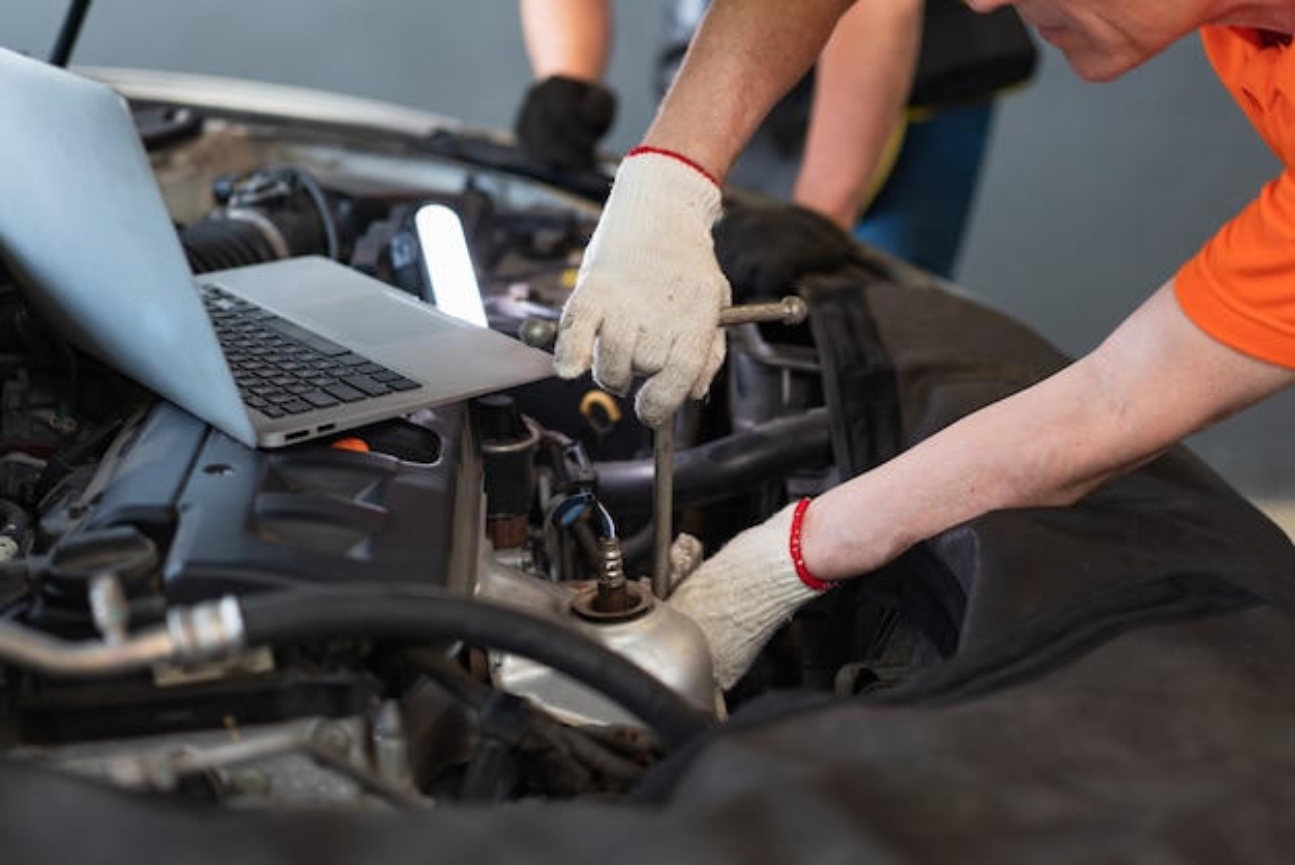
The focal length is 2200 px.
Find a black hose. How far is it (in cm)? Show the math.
Position in the image: (468, 628)
Edge pixels: (241, 599), (708, 719)
Span in the image = sqrt((708 - 241)^2 + (719 - 599)^2) = 482 px
Actual span: about 25.0 cm
Distance from the camera = focal length * actual span / span in the image = 2200 * 25.0 / 482 = 114.1 cm
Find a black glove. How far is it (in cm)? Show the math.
Position in the image: (776, 247)
Edge pixels: (716, 253), (853, 243)
Span in the image = sqrt((853 - 716)^2 + (253 - 243)^2) = 137 px
Actual span: about 11.9 cm
Distance from the camera = focal length * actual span / span in the image = 2200 * 11.9 / 137 = 191.1 cm
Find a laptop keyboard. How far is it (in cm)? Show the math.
Position in the image: (290, 361)
Edge pixels: (207, 313), (416, 388)
Span in the image = sqrt((416 - 207)^2 + (388 - 313)^2) = 222 px
Actual span: about 14.8 cm
Distance from the camera = focal length * actual span / span in the image = 2200 * 14.8 / 222 = 146.7 cm
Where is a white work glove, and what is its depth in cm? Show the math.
Position in the image: (650, 288)
Edge pixels: (640, 419), (667, 156)
Span in the image = sqrt((667 - 640)^2 + (419 - 156)^2) = 264 px
Actual span: about 18.1 cm
Distance from the camera = focal length * actual span / span in the image = 2200 * 18.1 / 264 = 150.8 cm
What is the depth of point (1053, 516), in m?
1.407
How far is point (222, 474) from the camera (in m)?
1.302
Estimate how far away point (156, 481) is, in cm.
129.3
